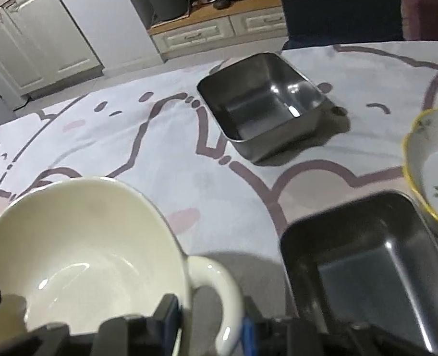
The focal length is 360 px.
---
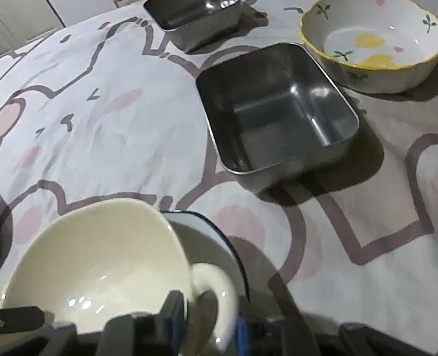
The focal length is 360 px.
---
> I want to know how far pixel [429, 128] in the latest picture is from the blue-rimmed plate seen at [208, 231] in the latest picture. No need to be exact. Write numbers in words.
Twenty-one centimetres
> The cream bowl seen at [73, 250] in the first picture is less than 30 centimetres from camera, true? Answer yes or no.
Yes
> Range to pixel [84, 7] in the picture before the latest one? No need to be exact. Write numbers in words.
One hundred ninety-six centimetres
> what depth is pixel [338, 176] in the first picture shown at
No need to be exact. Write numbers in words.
Thirty-two centimetres
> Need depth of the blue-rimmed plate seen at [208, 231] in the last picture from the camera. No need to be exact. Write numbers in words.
Twenty-two centimetres
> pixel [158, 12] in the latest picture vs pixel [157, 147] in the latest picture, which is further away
Pixel [158, 12] in the latest picture
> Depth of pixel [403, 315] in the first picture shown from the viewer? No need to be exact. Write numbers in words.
Twenty-two centimetres
